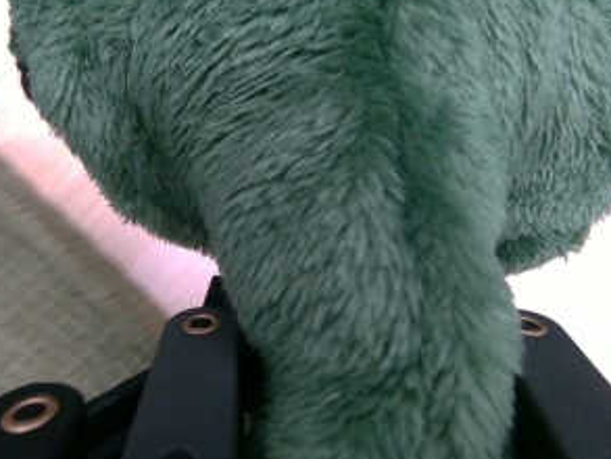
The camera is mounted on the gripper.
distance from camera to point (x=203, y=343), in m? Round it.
0.07m.
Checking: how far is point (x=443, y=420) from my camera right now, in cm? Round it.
6cm.
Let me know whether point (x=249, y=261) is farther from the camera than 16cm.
Nope.
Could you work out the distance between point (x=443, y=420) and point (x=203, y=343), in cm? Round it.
4cm.
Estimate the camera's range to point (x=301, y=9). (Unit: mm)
68mm.
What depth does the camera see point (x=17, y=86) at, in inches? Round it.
13in.
